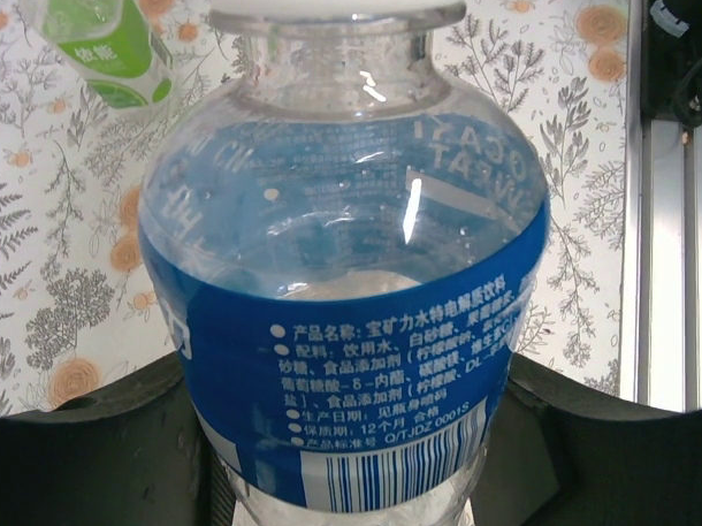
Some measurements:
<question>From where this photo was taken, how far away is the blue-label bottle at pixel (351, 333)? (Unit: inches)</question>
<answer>2.0 in.</answer>
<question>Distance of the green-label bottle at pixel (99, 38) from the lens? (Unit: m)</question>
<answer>0.299 m.</answer>
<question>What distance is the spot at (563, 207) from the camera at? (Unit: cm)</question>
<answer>33.3 cm.</answer>
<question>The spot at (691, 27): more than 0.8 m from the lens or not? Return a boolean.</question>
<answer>False</answer>
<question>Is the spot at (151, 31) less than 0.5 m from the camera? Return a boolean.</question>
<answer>True</answer>
